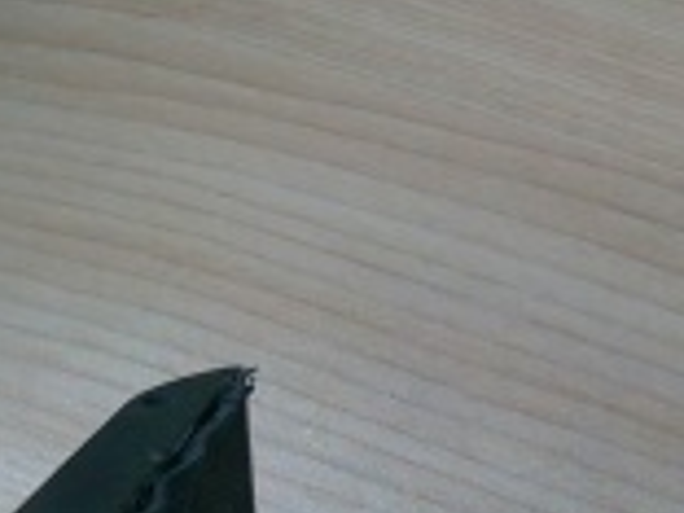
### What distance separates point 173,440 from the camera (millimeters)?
85mm.

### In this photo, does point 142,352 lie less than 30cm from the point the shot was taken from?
Yep.

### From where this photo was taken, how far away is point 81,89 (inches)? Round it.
8in.

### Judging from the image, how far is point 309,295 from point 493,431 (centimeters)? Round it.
4cm.

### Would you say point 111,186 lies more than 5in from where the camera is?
Yep.

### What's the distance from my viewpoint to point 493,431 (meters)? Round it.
0.14m.

